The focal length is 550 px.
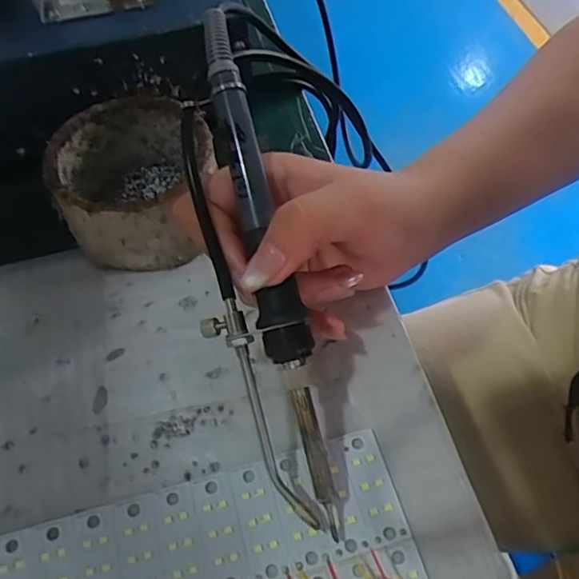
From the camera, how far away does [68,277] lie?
0.949 ft

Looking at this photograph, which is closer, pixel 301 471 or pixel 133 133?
pixel 301 471

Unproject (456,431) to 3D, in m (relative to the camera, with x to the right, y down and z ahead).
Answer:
(0.118, 0.100, 0.392)

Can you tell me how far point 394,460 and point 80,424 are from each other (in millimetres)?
139

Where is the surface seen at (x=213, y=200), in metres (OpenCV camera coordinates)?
(-0.031, -0.036, 0.223)

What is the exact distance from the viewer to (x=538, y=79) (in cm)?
31.5

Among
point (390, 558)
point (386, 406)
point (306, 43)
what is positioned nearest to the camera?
point (390, 558)

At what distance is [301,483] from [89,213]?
6.03 inches

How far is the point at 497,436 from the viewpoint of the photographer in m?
0.388

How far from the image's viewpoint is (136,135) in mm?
312

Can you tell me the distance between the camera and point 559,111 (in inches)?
12.05

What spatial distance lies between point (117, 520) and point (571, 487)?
305mm

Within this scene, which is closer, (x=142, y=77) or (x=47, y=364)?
(x=47, y=364)

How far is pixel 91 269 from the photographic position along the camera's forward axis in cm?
29.0

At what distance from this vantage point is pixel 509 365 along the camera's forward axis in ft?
1.326

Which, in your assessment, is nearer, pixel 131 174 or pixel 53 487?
pixel 53 487

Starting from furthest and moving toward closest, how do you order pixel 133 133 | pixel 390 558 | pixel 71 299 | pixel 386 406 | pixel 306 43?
pixel 306 43 > pixel 133 133 > pixel 71 299 > pixel 386 406 > pixel 390 558

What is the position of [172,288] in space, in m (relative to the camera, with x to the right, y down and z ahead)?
(-0.060, -0.001, 0.285)

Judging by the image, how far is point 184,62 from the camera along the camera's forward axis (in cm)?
30.7

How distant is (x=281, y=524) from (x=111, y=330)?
12.2 centimetres

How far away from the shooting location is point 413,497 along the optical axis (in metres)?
0.227

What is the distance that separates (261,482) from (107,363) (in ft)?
0.302

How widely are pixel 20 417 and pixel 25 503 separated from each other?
3.8cm
